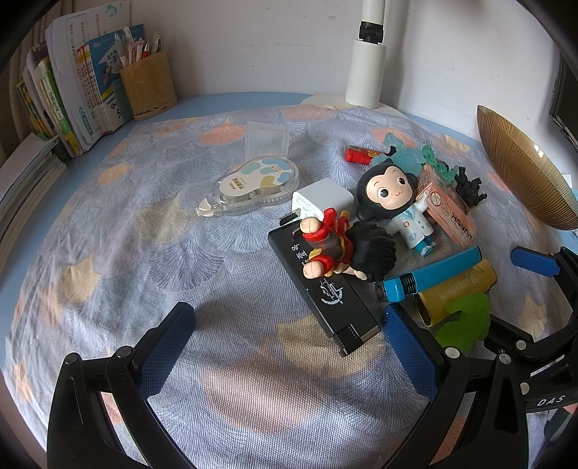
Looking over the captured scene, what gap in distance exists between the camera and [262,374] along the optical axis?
0.319 feet

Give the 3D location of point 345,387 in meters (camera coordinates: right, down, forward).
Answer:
(0.029, 0.076, 0.092)

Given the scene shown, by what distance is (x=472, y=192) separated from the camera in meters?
0.160

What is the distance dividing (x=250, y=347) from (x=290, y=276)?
45 mm

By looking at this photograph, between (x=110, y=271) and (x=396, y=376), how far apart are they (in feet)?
0.661

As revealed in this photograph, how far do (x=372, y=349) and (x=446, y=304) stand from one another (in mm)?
52

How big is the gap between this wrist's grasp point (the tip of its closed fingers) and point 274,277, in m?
0.013

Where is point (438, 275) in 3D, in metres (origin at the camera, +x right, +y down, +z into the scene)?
(0.084, 0.021, 0.103)

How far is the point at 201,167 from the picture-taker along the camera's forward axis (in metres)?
0.197

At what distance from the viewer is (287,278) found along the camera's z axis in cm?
13.1

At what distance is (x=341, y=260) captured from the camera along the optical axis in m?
0.099

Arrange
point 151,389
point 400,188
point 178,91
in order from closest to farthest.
point 151,389 < point 400,188 < point 178,91

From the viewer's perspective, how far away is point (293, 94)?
337mm

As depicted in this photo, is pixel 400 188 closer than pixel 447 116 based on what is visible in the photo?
Yes

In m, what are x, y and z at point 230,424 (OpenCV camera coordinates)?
(-0.028, 0.092, 0.079)

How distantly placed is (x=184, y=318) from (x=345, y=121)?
0.238 metres

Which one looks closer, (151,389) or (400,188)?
(151,389)

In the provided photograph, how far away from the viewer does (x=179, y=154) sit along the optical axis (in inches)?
8.46

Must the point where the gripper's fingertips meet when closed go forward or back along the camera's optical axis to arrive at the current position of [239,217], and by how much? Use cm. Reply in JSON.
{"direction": "forward", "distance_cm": 2.8}

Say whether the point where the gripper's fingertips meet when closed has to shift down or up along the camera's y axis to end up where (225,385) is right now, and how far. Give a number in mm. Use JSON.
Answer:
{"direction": "down", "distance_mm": 40}

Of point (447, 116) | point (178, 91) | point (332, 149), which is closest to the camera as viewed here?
point (332, 149)

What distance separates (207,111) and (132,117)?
200 mm

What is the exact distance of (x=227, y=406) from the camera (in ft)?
0.280

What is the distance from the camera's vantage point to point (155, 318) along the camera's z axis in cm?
11.2

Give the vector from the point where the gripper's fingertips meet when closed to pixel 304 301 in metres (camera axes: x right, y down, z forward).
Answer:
(0.010, 0.001, -0.009)

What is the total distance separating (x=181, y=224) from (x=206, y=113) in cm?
23.8
